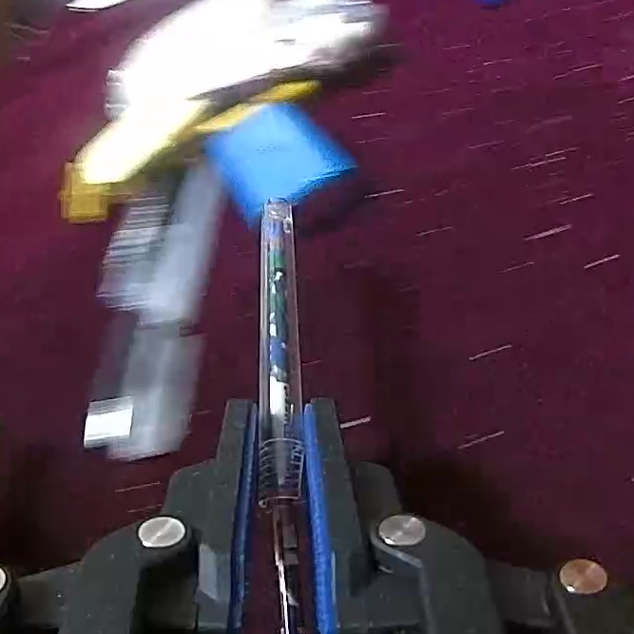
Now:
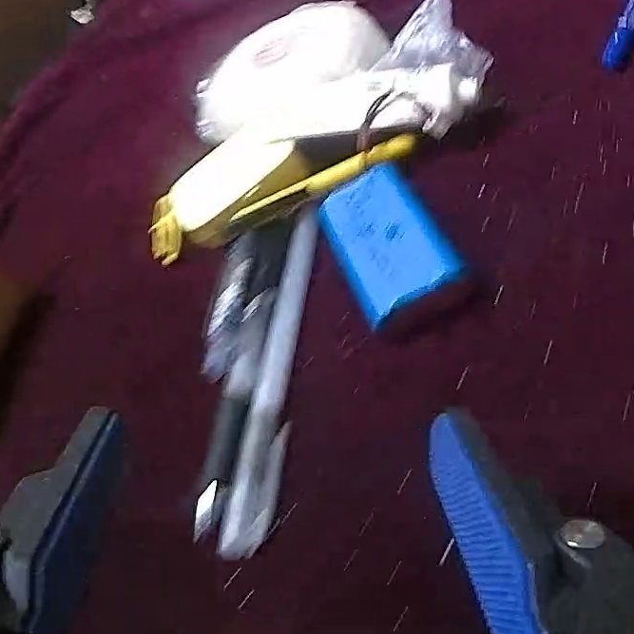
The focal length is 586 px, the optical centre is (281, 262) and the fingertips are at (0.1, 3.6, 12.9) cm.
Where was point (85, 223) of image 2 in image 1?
[15, 211]
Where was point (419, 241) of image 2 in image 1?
[303, 150]
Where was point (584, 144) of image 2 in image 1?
[470, 66]
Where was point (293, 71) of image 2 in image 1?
[195, 44]
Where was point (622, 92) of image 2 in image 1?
[506, 22]
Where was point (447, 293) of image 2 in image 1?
[333, 195]
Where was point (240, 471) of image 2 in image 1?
[141, 382]
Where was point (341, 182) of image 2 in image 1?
[238, 122]
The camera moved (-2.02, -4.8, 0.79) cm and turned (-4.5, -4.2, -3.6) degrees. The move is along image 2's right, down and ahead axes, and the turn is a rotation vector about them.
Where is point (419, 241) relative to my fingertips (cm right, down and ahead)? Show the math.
In image 1: (303, 150)
Lens distortion: small
Without the rotation = (303, 150) rotated by (4.5, 4.2, 3.6) degrees = (356, 104)
Disparity in y = 104 − 241 = -137 px
Pixels from centre = 104 − 262 = -158 px
Depth = (focal length × move down − pixels from centre × move ahead) / disparity = (586 × (-4.8) − (-158) × 0.79) / (-137) = (-2812.8 − (-124.82)) / (-137) = -2687.98 / (-137) = 19.6 cm
Right of the camera = (x − centre x) × depth / focal length = (419 − 281) × 19.6 / 586 = 4.6 cm
Down from the camera = (y − centre y) × depth / focal length = (241 − 262) × 19.6 / 586 = -0.7 cm
Offset = (right, down, depth) − fingertips = (4.6, -0.7, 19.6) − (0.1, 3.6, 12.9) = (4.5, -4.3, 6.7) cm
Between the fingers? no
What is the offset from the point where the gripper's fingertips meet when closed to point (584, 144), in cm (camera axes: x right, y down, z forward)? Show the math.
In image 1: (470, 66)
Lens distortion: noticeable, but triangulation still works here
Without the rotation = (470, 66) rotated by (4.5, 4.2, 3.6) degrees = (539, 21)
Disparity in y = 21 − 144 = -123 px
Pixels from centre = 21 − 262 = -241 px
Depth = (focal length × move down − pixels from centre × move ahead) / disparity = (586 × (-4.8) − (-241) × 0.79) / (-123) = (-2812.8 − (-190.39)) / (-123) = -2622.41 / (-123) = 21.3 cm
Right of the camera ≈ 12.4 cm
Down from the camera ≈ -4.9 cm
Offset = (right, down, depth) − fingertips = (12.4, -4.9, 21.3) − (0.1, 3.6, 12.9) = (12.3, -8.5, 8.4) cm
Between the fingers? no
